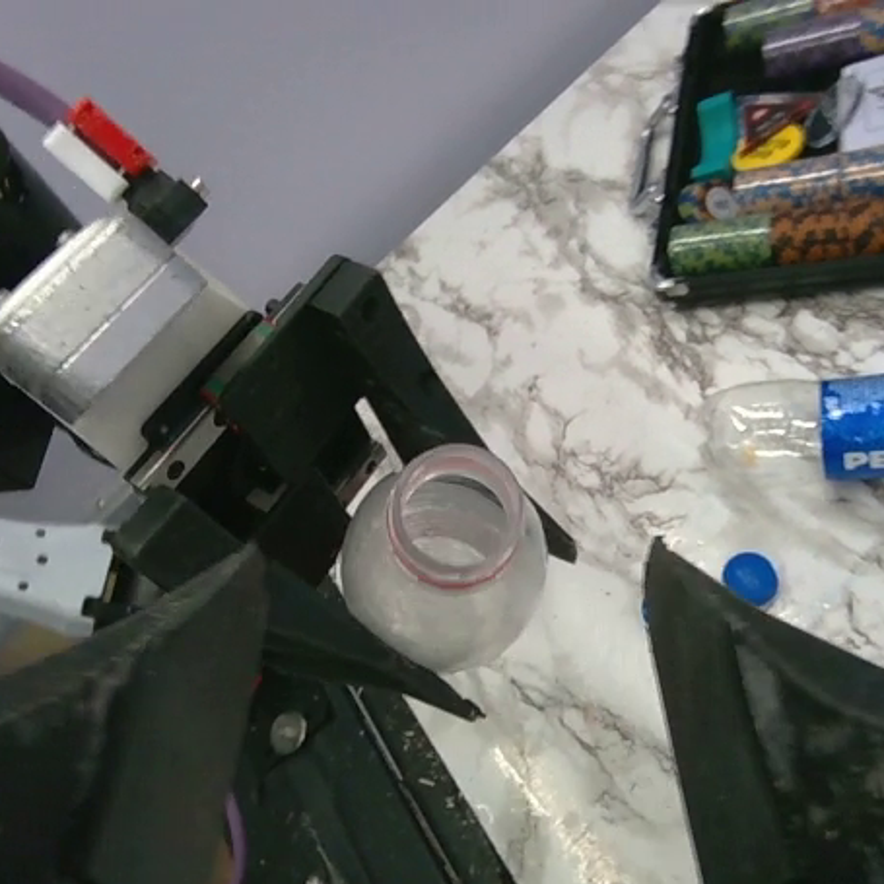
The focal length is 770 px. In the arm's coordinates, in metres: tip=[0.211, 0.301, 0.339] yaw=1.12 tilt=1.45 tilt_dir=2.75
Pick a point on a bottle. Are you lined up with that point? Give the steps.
Bottle: at (443, 552)
Where the gripper would land if lowered straight down: (738, 808)
Error right in the image ≈ -0.013 m
Error up in the image ≈ 0.016 m
Image right, in the arm's axes = (cos(yaw), sin(yaw)) = (cos(1.12), sin(1.12)) = (0.436, 0.900)
Image up, in the arm's axes = (-sin(yaw), cos(yaw)) = (-0.900, 0.436)
Move = error right * image right + error up * image up = -0.013 * (0.436, 0.900) + 0.016 * (-0.900, 0.436) = (-0.020, -0.005) m
Target = tip + move = (0.211, 0.301) + (-0.020, -0.005) = (0.191, 0.296) m
Length of the move = sqrt((-0.020)^2 + (-0.005)^2) = 0.021 m
Lined up (within 0.02 m)? 0.021 >= 0.02, so no
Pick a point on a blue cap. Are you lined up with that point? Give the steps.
Blue cap: at (748, 574)
Where the gripper would land if lowered straight down: (738, 808)
Error right in the image ≈ 0.031 m
Error up in the image ≈ 0.120 m
Image right, in the arm's axes = (cos(yaw), sin(yaw)) = (cos(1.12), sin(1.12)) = (0.436, 0.900)
Image up, in the arm's axes = (-sin(yaw), cos(yaw)) = (-0.900, 0.436)
Move = error right * image right + error up * image up = 0.031 * (0.436, 0.900) + 0.120 * (-0.900, 0.436) = (-0.094, 0.080) m
Target = tip + move = (0.211, 0.301) + (-0.094, 0.080) = (0.117, 0.381) m
Length of the move = sqrt((-0.094)^2 + 0.080^2) = 0.123 m
Lined up (within 0.02 m)? 0.123 >= 0.02, so no
